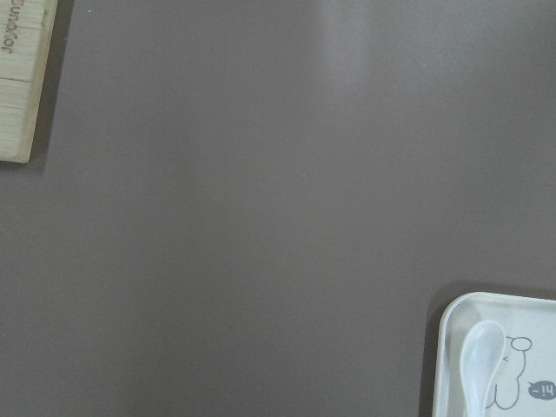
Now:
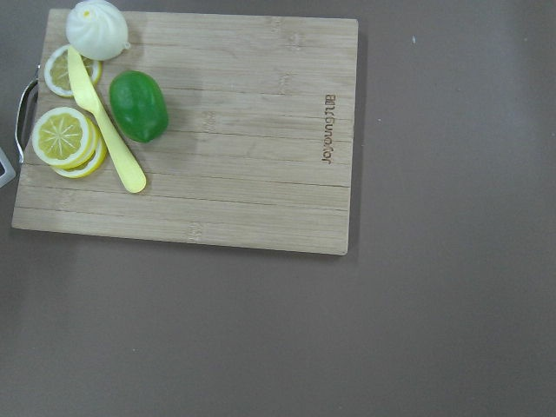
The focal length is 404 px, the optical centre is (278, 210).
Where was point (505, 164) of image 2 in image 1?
[219, 71]
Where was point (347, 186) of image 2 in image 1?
[28, 80]
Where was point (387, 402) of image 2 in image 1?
[55, 329]
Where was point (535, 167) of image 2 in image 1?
[251, 77]
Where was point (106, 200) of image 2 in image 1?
out of view
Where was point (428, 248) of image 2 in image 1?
[121, 159]
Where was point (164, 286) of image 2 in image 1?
out of view
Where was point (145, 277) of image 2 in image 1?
out of view
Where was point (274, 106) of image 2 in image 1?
out of view
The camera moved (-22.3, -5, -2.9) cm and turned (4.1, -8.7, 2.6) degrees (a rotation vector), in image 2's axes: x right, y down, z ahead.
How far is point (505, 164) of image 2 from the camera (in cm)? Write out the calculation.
Match in image 1: (219, 71)
Lens distortion: small
With the camera's turn undone = (219, 71) rotated by (-4.1, 8.7, -2.6) degrees = (276, 105)
Shift in x = 276 - 505 = -229 px
Pixels from centre = 276 - 278 = -2 px
Depth = (focal length * move right - pixels from centre * move ahead) / shift = (404 * (-22.3) - (-2) * (-2.9)) / (-229) = (-9009.2 - 5.8) / (-229) = -9015 / (-229) = 39.4 cm
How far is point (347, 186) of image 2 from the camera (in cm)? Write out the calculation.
Match in image 1: (28, 80)
Lens distortion: small
With the camera's turn undone = (28, 80) rotated by (-4.1, 8.7, -2.6) degrees = (105, 129)
Shift in x = 105 - 347 = -242 px
Pixels from centre = 105 - 278 = -173 px
Depth = (focal length * move right - pixels from centre * move ahead) / shift = (404 * (-22.3) - (-173) * (-2.9)) / (-242) = (-9009.2 - 501.7) / (-242) = -9510.9 / (-242) = 39.3 cm
